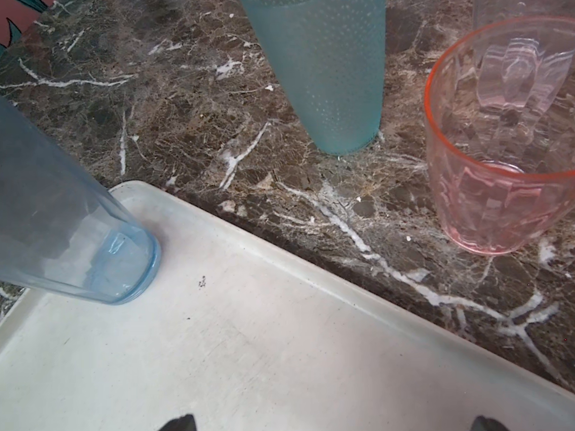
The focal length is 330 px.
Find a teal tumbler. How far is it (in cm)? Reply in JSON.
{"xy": [328, 45], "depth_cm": 17.1}
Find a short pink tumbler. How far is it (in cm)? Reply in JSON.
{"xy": [543, 95], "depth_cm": 16.7}
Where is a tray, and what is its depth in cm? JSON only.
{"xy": [335, 398], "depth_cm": 18.7}
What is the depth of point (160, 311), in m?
0.24
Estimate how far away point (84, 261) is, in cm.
19.9
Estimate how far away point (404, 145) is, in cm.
25.0
